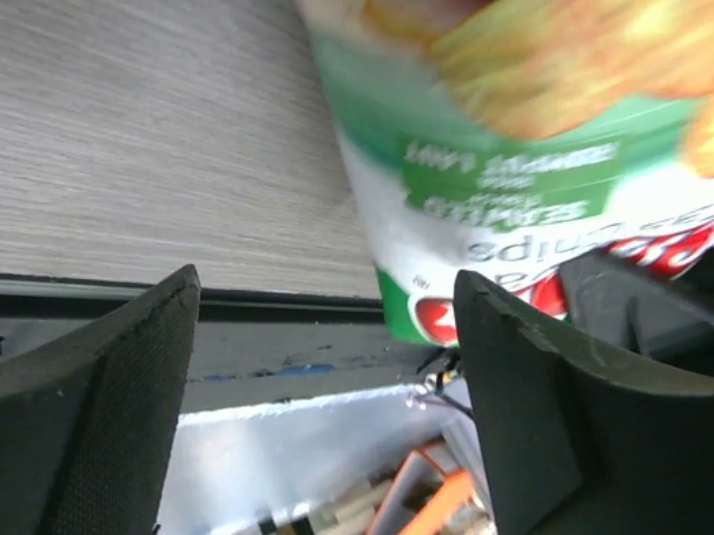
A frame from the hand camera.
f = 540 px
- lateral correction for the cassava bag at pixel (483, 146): right
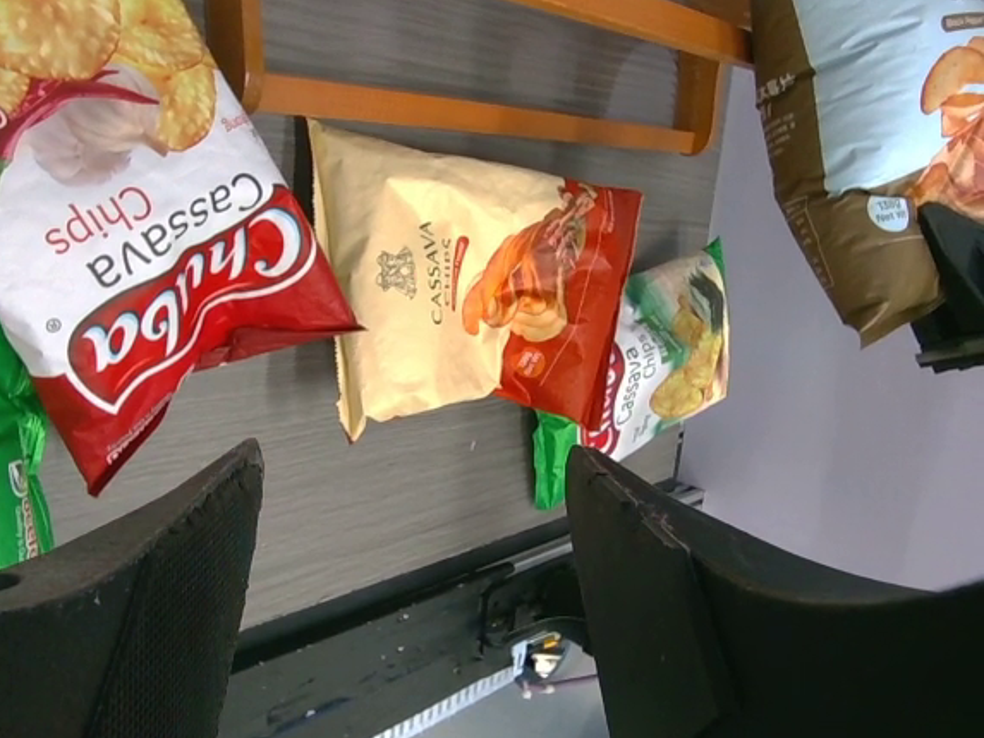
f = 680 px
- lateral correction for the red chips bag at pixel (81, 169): left
